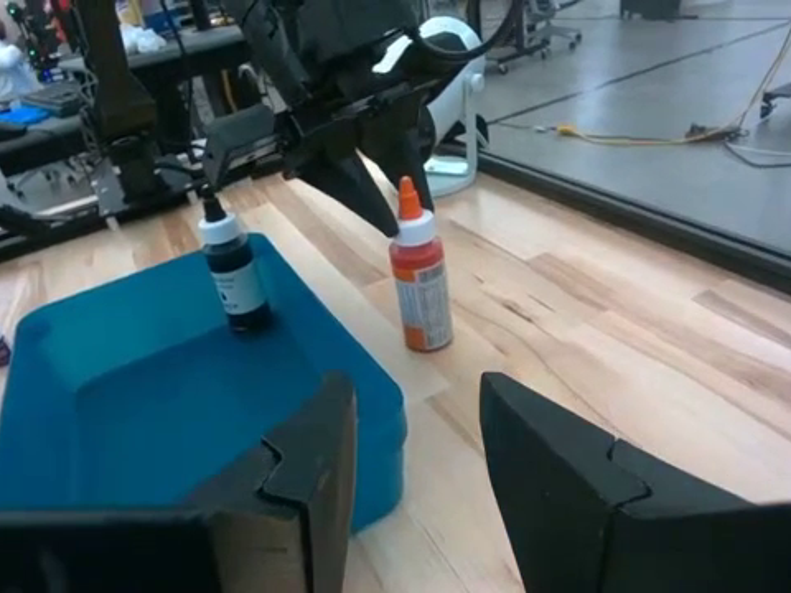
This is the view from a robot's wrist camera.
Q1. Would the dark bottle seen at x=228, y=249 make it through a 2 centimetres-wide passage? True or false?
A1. False

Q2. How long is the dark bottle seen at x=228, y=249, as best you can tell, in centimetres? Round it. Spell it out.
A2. Eleven centimetres

